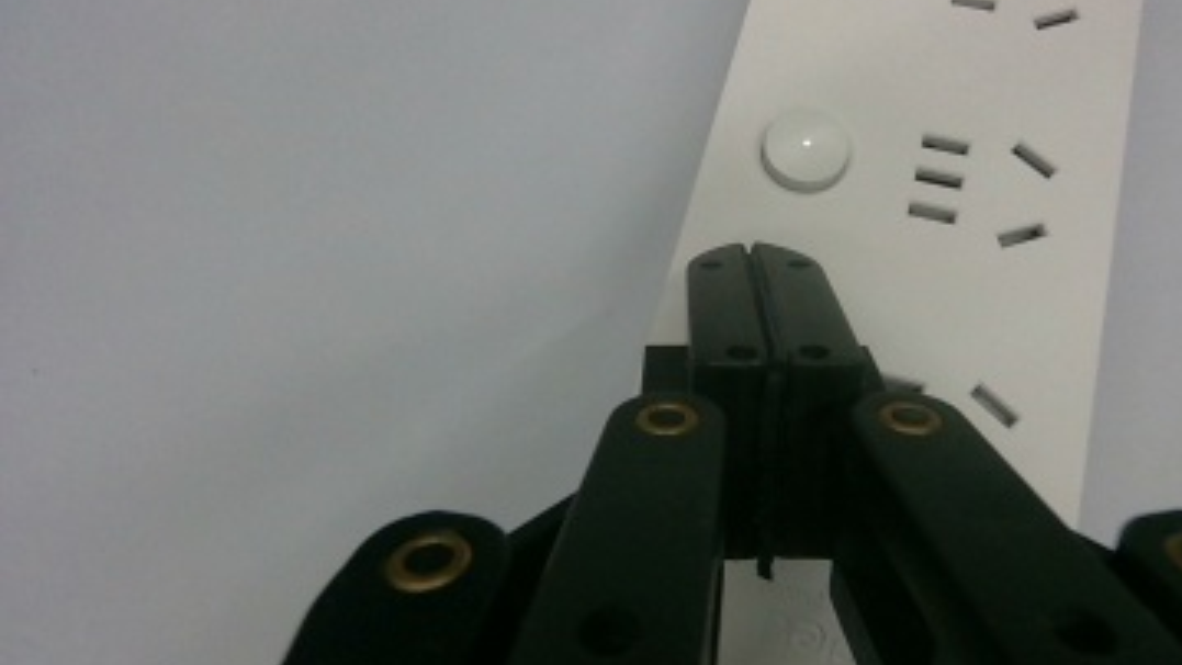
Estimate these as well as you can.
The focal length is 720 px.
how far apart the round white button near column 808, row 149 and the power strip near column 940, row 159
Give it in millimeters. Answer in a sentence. As the crow flies, the round white button near column 808, row 149 to the power strip near column 940, row 159 is 22mm.
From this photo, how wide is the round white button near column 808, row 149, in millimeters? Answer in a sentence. The real width of the round white button near column 808, row 149 is roughly 14mm.
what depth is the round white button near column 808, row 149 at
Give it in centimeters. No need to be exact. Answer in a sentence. The depth of the round white button near column 808, row 149 is 12cm.
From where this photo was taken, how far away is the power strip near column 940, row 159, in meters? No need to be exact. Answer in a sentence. Along the camera's viewing axis, the power strip near column 940, row 159 is 0.12m out.
